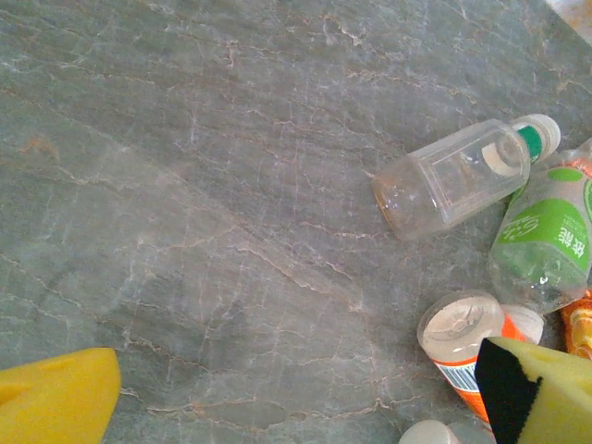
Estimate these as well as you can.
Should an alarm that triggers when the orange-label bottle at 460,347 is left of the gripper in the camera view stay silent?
yes

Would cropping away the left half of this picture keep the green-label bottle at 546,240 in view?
yes

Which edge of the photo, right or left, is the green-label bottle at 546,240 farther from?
left

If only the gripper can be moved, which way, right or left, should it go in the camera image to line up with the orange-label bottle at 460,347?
right

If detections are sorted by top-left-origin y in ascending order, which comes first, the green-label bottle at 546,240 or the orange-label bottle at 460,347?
the green-label bottle

